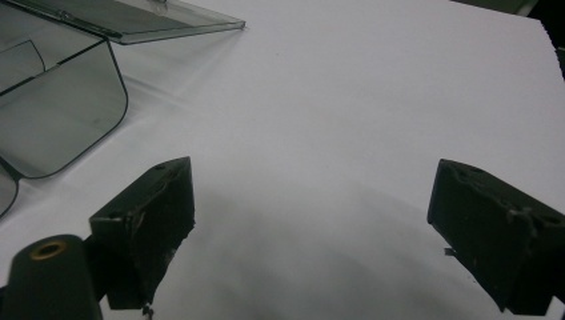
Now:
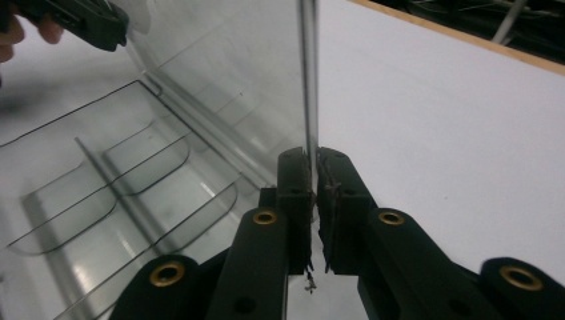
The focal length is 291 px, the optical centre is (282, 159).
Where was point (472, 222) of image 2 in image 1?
[302, 67]
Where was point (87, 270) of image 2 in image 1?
out of view
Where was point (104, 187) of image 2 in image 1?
out of view
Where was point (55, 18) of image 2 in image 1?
moved
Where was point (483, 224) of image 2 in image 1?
[311, 67]
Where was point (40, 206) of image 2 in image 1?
out of view
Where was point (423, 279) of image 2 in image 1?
on the gripper
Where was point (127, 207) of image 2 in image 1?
out of view
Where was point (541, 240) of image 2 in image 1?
[355, 71]
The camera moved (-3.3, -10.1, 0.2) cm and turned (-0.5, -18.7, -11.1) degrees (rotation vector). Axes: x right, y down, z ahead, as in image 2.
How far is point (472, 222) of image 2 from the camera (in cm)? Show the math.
Match in image 1: (302, 67)
Lens distortion: small
Without the rotation = (302, 67) rotated by (0.5, 18.7, 11.1) degrees = (423, 72)
Parallax in y = 72 - 222 = -150 px
Pixels from centre = 72 - 159 = -87 px
Depth = (focal length * move down - pixels from centre * move ahead) / parallax = (291 * (-10.1) - (-87) * 0.2) / (-150) = (-2939.1 - (-17.4)) / (-150) = -2921.7 / (-150) = 19.5 cm
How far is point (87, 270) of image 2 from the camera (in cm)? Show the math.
Match in image 1: out of view, so can't triangulate
Depth: about 17.9 cm
